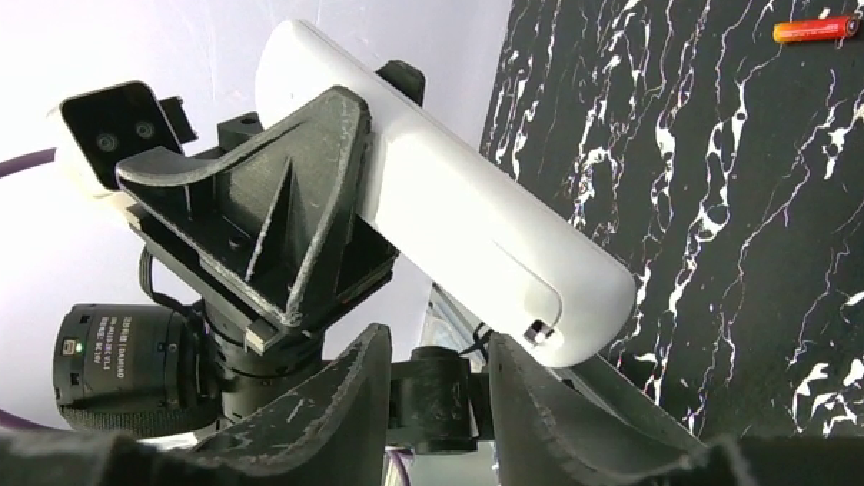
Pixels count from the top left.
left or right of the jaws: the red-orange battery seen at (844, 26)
Right

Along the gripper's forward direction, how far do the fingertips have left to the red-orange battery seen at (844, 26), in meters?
Roughly 0.197 m

